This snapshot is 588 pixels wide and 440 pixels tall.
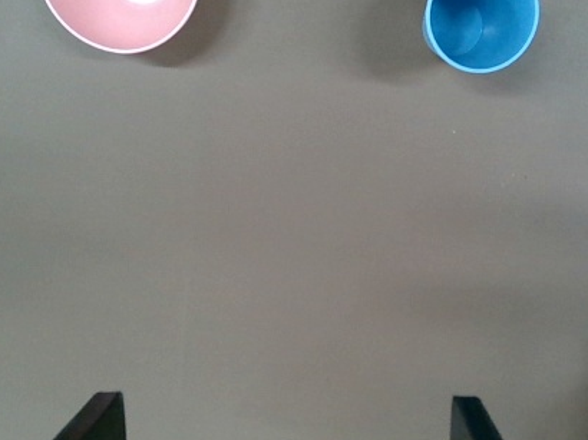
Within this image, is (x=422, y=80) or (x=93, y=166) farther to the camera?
(x=93, y=166)

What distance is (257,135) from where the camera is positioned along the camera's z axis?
535 millimetres

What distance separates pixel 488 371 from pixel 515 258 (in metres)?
0.13

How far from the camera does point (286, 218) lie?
55.5 cm

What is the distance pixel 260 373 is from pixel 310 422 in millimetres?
80

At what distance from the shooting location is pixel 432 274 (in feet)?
1.84

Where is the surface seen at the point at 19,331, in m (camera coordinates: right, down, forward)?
(-0.291, 0.118, 0.609)

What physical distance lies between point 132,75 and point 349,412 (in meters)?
0.41

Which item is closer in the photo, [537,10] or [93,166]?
[537,10]

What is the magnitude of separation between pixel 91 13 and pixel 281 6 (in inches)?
6.59

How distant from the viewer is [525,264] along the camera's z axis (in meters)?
0.55

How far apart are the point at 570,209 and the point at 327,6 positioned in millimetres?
307

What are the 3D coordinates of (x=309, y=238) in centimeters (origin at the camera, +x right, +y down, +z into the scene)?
(1.6, 1.8, 55.9)

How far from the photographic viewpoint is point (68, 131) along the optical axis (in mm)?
548

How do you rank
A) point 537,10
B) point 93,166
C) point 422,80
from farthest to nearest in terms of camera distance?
point 93,166 → point 422,80 → point 537,10

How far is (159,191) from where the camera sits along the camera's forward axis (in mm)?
557

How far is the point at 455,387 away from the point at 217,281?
0.915 ft

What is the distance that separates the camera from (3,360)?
0.62m

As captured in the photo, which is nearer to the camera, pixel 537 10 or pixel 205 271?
pixel 537 10

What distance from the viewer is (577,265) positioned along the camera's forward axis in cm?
54.7

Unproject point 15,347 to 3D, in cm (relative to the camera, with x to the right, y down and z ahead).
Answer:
(-29.7, 13.6, 61.4)

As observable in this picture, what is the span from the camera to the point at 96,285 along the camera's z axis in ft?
1.93

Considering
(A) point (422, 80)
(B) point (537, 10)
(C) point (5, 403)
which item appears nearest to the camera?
(B) point (537, 10)
